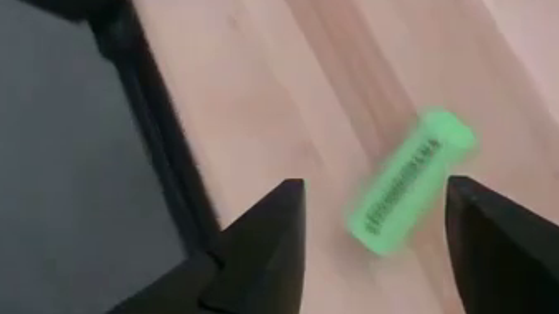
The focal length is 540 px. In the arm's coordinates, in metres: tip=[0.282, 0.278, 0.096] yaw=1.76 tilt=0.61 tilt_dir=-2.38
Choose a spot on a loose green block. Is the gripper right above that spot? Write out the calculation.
Loose green block: pixel (407, 180)
Spot straight below the gripper: (458, 200)
Error right in the image ≈ -0.017 m
Error up in the image ≈ 0.007 m
Image right, in the arm's axes = (cos(yaw), sin(yaw)) = (cos(1.76), sin(1.76)) = (-0.188, 0.982)
Image up, in the arm's axes = (-sin(yaw), cos(yaw)) = (-0.982, -0.188)
Move = error right × image right + error up × image up = -0.017 × (-0.188, 0.982) + 0.007 × (-0.982, -0.188) = (-0.004, -0.018) m
Target = tip + move = (0.282, 0.278) + (-0.004, -0.018) = (0.278, 0.260) m
Distance to move = √((-0.004)² + (-0.018)²) = 0.018 m
Lined up (within 0.02 m)? 0.018 < 0.02, so yes
